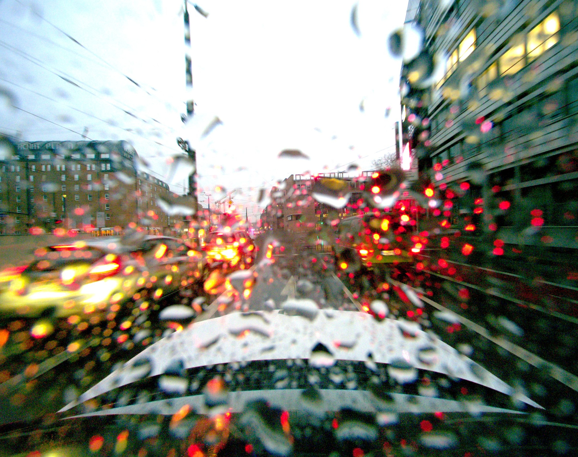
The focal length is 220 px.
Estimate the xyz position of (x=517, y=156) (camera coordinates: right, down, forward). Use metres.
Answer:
(11.37, -3.50, 10.93)

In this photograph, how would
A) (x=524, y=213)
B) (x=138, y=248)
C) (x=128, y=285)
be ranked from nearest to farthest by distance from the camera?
1. (x=128, y=285)
2. (x=138, y=248)
3. (x=524, y=213)

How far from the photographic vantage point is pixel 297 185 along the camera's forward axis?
7671 centimetres

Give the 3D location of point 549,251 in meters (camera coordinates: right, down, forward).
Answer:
(11.51, 1.05, 9.69)

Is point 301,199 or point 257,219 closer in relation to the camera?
point 257,219

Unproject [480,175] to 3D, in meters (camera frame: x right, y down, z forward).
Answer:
(12.01, -3.26, 13.85)

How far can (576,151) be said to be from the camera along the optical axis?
957 cm

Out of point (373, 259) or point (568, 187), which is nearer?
point (373, 259)

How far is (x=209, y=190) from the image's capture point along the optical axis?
18319mm

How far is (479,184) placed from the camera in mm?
16801

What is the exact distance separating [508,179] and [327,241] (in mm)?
14368

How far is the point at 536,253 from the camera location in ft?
30.3

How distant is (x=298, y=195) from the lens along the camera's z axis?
248 ft

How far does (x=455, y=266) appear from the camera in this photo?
7789 mm

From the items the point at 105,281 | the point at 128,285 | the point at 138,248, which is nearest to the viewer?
the point at 105,281

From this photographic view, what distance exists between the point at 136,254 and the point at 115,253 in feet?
0.85

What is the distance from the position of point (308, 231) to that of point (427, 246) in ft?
182

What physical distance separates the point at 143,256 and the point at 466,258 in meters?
23.0

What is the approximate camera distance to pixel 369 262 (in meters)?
6.10

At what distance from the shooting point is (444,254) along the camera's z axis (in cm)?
1944

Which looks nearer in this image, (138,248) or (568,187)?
(138,248)

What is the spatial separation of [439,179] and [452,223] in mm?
4035

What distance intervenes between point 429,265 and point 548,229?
9631 millimetres
